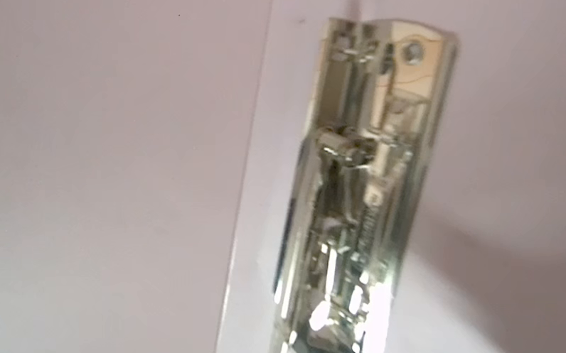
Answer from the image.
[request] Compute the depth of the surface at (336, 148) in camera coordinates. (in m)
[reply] The distance between the lens and the surface at (336, 148) is 0.131 m.
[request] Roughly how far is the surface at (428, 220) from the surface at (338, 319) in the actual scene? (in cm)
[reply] The segment joining the surface at (428, 220) and the surface at (338, 319) has a length of 4.1 cm.
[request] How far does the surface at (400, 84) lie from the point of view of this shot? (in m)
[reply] The surface at (400, 84) is at a depth of 0.115 m.
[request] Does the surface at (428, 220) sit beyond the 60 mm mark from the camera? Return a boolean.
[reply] True
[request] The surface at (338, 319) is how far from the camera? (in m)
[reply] In this image, the depth of the surface at (338, 319) is roughly 0.138 m.
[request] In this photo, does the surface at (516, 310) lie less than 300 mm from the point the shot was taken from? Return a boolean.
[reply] True
